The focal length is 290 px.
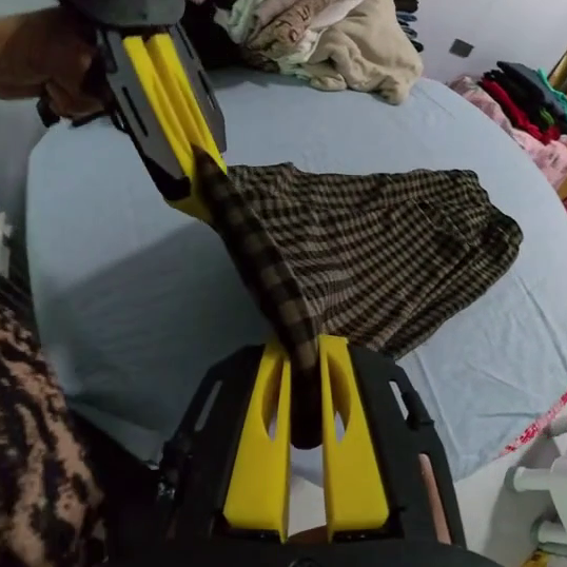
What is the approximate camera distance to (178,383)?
286 mm

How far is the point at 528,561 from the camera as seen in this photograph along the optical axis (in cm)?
78.5

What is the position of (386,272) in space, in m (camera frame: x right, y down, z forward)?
(0.136, -0.018, 0.379)

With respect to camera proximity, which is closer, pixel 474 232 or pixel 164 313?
pixel 164 313

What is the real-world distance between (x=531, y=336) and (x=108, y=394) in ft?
2.051

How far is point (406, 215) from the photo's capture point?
427 mm

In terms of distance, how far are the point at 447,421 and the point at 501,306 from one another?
234 millimetres

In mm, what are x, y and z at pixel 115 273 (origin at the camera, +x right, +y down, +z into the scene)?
(-210, -21, 341)

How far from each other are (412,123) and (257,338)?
0.673m

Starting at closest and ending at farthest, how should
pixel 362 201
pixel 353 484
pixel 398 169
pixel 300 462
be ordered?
pixel 353 484 < pixel 300 462 < pixel 362 201 < pixel 398 169

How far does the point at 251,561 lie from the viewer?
1.45 inches

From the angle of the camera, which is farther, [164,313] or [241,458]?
[164,313]

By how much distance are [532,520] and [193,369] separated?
2.080m

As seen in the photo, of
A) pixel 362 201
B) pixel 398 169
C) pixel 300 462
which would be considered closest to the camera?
pixel 300 462

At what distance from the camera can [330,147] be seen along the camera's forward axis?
20.59 inches

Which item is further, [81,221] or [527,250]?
[527,250]

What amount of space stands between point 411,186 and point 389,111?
356mm

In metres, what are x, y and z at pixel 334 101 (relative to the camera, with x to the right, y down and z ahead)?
(0.108, -0.434, 0.633)

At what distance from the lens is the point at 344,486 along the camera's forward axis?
0.184ft

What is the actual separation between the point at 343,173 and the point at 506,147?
738 millimetres

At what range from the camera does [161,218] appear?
388 millimetres

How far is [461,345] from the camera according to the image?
13.83 inches

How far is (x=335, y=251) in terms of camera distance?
1.243 ft
